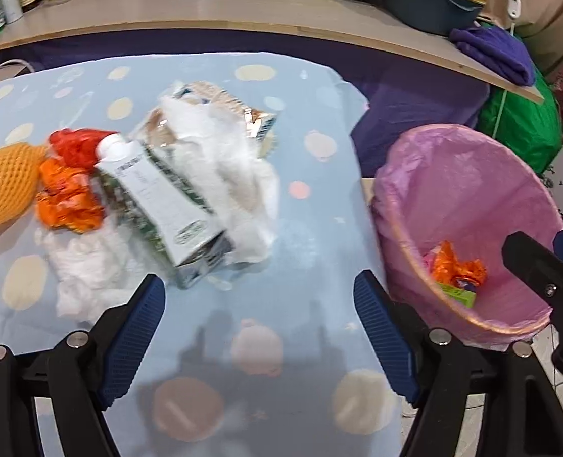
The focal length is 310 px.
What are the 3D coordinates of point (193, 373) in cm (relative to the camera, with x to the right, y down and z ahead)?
(-5.6, 9.9, 18.8)

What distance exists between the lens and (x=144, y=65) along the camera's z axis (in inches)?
14.21

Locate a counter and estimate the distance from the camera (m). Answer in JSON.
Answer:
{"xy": [205, 10], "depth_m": 0.426}

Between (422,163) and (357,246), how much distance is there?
0.148m

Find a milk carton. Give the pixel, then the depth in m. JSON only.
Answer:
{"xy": [166, 207], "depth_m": 0.198}

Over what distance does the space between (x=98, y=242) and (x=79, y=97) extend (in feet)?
0.779

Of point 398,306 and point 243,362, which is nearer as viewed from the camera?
point 398,306

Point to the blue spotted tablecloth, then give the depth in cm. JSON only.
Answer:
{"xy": [3, 318], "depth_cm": 17.4}

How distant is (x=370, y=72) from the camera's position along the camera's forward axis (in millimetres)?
540

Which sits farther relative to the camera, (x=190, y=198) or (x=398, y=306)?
(x=190, y=198)

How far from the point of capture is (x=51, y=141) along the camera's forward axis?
0.801ft

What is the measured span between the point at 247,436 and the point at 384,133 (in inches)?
25.62

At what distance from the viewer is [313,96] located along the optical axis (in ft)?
1.158

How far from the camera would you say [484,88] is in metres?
0.519

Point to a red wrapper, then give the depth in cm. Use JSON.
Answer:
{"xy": [77, 146], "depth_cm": 23.4}

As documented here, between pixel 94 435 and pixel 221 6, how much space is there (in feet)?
1.942

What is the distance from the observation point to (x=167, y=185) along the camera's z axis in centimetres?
20.8

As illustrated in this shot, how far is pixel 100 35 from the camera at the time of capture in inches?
16.71

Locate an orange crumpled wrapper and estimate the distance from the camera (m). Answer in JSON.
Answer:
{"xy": [67, 199], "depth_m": 0.202}

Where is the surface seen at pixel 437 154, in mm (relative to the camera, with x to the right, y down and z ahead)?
(186, -82, 327)

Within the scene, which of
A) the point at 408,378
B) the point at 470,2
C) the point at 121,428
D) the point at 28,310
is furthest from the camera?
the point at 470,2

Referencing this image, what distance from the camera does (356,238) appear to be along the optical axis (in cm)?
26.0
